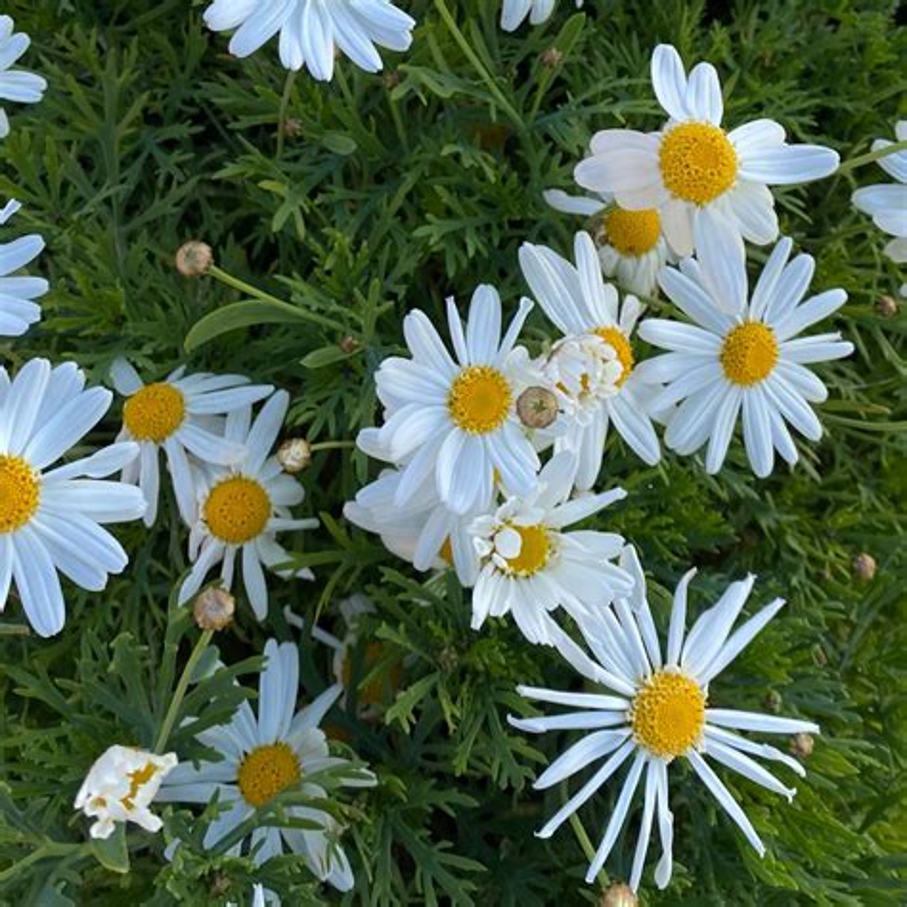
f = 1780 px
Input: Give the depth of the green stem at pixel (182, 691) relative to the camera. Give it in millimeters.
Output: around 311 mm
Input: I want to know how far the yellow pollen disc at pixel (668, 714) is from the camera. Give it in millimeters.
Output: around 342 mm
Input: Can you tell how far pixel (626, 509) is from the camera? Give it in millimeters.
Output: around 372 mm
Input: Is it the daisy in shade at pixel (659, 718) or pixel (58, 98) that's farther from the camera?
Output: pixel (58, 98)
